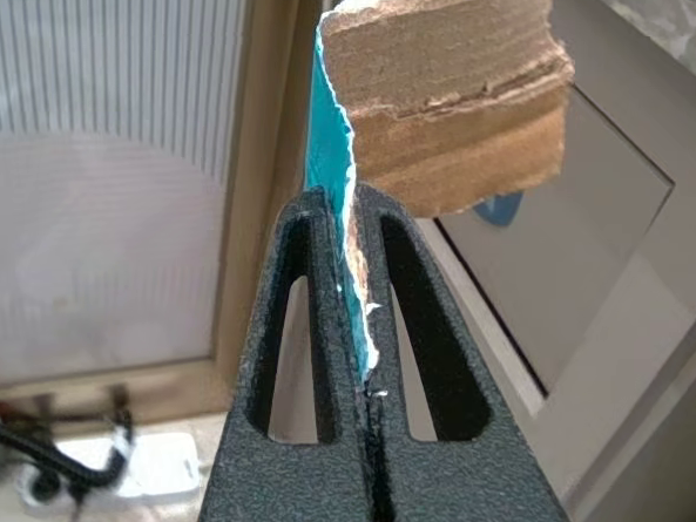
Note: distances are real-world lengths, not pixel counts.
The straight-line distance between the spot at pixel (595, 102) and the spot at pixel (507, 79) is 32.1 centimetres.
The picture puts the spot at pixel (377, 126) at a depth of 14.0 centimetres.
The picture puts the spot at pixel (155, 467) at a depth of 106.9 centimetres.
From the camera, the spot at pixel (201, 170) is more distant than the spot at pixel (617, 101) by 44.3 centimetres.
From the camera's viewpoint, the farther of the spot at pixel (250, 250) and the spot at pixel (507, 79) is the spot at pixel (250, 250).
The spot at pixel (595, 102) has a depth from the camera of 44.4 centimetres.
